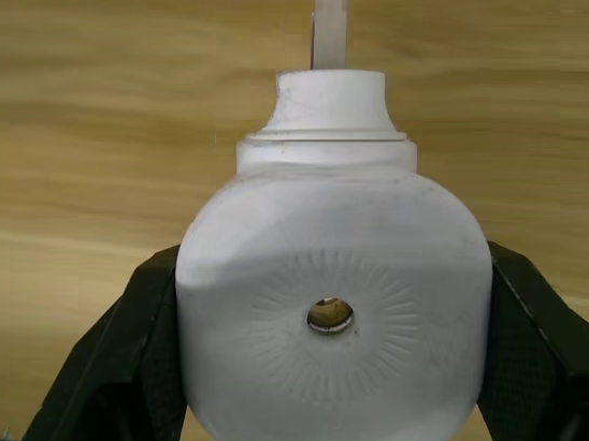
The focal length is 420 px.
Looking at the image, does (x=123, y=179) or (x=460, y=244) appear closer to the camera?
(x=460, y=244)

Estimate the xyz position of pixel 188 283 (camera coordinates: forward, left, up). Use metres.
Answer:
(0.073, 0.018, -0.011)

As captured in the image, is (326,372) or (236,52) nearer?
(326,372)

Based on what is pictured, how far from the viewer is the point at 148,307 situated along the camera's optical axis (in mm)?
69

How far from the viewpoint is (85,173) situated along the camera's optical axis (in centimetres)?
18.0

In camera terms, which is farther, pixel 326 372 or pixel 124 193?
pixel 124 193

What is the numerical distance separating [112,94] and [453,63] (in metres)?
0.137

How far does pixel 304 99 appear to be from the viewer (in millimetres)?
75

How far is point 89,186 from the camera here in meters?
0.181

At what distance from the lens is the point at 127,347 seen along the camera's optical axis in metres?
0.061

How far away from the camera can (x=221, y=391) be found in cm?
7.6

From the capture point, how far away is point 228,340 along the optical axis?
7.4 cm

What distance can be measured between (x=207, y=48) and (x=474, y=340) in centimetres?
14.4

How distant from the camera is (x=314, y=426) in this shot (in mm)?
78

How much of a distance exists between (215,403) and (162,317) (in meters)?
0.020

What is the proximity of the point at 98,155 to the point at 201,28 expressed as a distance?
7.0cm

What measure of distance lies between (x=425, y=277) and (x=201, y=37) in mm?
139

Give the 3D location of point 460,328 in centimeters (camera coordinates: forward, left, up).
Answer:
(7.5, -2.9, -1.9)

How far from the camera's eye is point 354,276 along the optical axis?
0.072m

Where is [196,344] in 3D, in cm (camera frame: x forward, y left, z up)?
(7.5, 1.7, -2.2)
